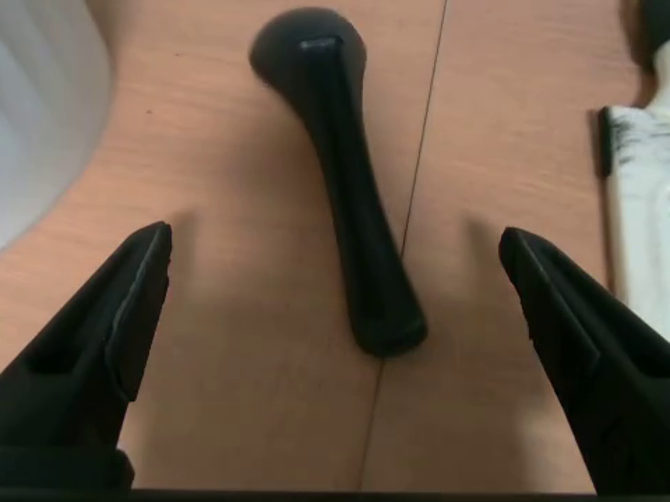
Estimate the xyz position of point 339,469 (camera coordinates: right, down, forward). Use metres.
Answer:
(0.001, 0.069, 0.142)

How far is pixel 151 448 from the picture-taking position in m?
0.144

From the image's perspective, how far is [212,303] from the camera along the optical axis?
162 millimetres

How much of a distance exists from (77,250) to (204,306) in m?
0.056

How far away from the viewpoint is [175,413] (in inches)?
5.86

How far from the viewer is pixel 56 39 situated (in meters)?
0.144

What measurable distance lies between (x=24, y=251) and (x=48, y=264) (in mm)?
11

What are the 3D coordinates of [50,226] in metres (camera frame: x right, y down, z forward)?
(-0.110, -0.009, 0.169)

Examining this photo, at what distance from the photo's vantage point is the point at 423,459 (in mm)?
145

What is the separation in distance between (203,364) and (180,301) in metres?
0.024

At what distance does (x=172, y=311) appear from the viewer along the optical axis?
161 millimetres

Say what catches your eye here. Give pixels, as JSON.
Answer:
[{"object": "black utensil", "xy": [342, 183]}]

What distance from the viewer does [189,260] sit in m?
0.167

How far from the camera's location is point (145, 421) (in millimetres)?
146
